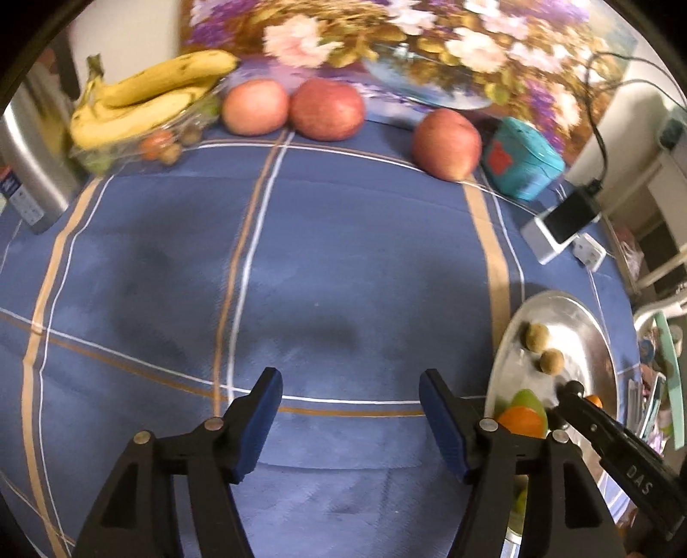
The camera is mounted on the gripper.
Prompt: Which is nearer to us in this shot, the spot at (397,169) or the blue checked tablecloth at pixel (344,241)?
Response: the blue checked tablecloth at pixel (344,241)

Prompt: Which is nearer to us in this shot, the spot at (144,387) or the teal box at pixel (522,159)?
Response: the spot at (144,387)

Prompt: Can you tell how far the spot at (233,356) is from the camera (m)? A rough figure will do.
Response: 0.15 m

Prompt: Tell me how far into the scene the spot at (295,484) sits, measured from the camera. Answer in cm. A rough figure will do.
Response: 13 cm

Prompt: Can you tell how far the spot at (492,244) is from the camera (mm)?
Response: 220 mm

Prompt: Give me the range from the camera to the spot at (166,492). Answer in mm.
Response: 49 mm

